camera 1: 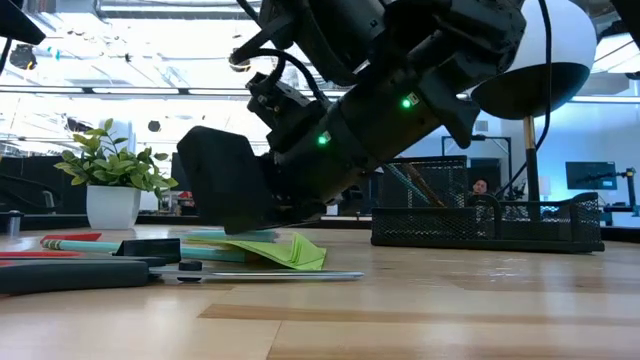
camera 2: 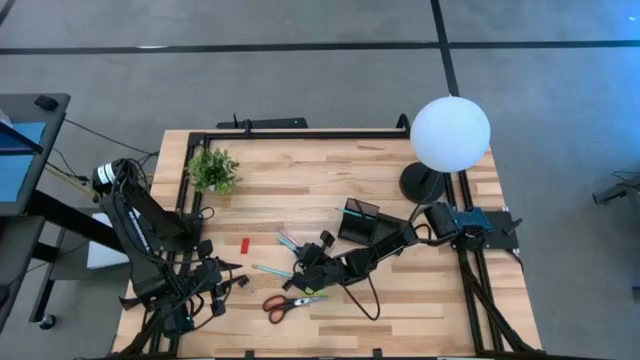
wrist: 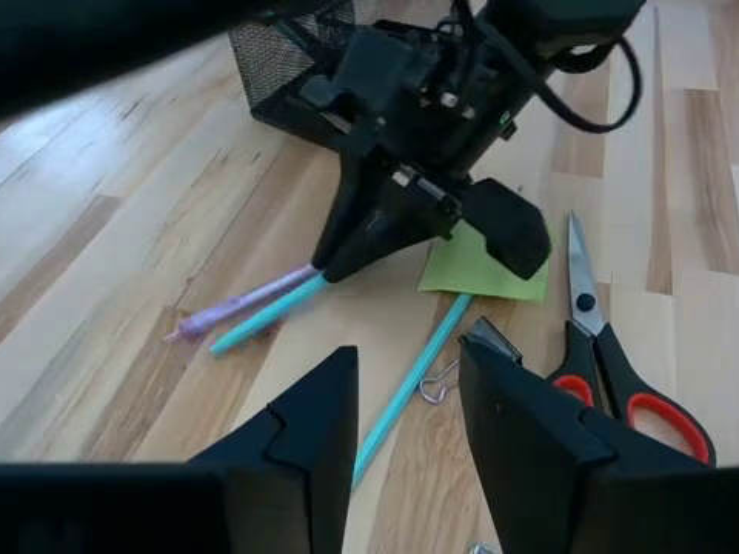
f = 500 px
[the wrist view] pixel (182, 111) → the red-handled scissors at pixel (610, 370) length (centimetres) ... 42.9
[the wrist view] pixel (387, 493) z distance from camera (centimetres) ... 24.1
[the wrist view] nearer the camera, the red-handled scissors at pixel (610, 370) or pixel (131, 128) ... red-handled scissors at pixel (610, 370)
